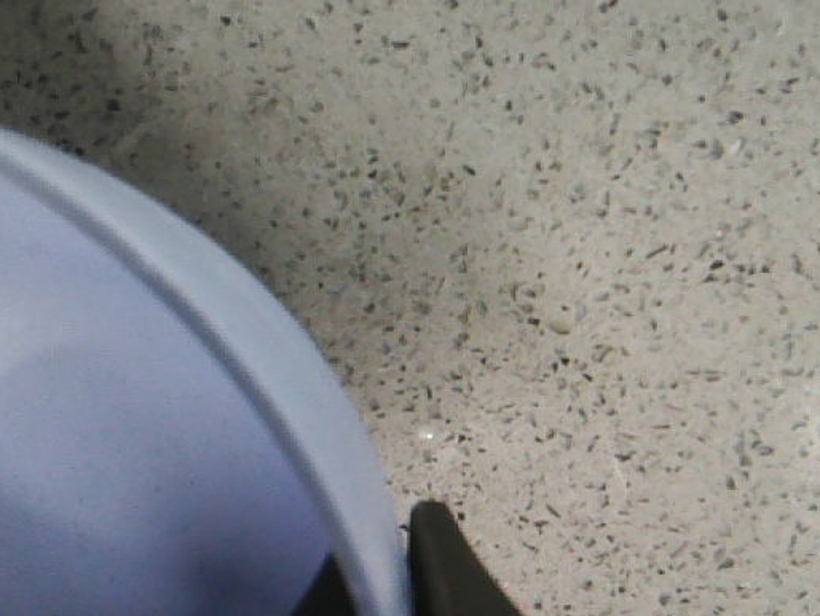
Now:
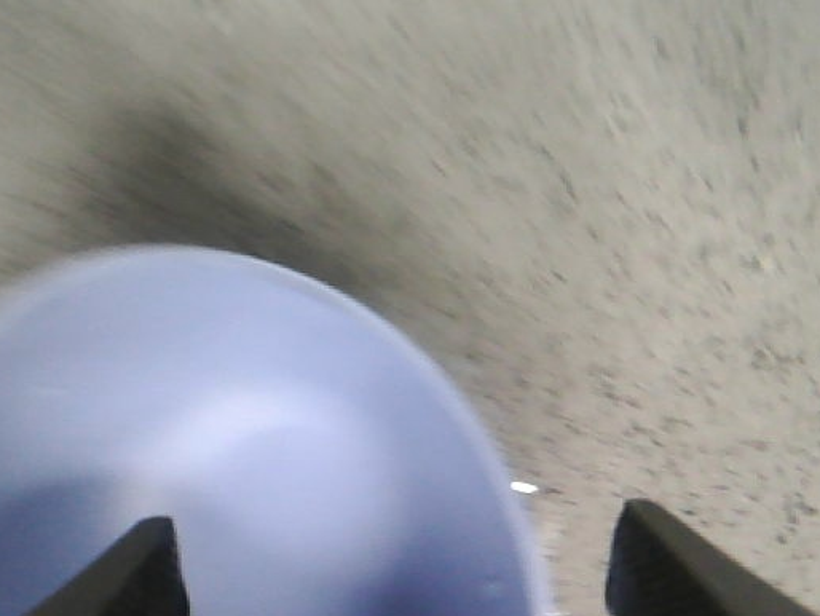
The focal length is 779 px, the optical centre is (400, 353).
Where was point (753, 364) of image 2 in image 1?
[710, 279]
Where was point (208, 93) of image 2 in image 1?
out of view
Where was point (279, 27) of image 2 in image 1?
out of view
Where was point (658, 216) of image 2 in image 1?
[596, 87]
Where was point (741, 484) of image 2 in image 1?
[690, 424]
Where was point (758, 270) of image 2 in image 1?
[720, 158]
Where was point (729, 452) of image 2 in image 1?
[678, 387]
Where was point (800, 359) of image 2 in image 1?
[766, 272]
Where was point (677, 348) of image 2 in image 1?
[618, 261]
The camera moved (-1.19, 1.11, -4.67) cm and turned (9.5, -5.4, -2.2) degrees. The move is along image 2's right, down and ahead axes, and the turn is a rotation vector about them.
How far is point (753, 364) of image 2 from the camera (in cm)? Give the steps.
Match in image 1: (710, 279)
Lens distortion: small
With the camera's turn undone = (710, 279) rotated by (-9.5, 5.4, 2.2) degrees = (799, 422)
Parallax in y = 422 − 364 = 58 px
Pixels from centre = 422 − 353 = 69 px
Depth = (focal length × move down − pixels from centre × move ahead) ÷ parallax = (779 × 1.11 − 69 × (-4.67)) ÷ 58 = (864.69 − (-322.23)) ÷ 58 = 1186.92 ÷ 58 = 20.5 cm
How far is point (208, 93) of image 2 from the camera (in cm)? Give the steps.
Match in image 1: out of view, so can't triangulate
Estimated depth ≈ 23.5 cm
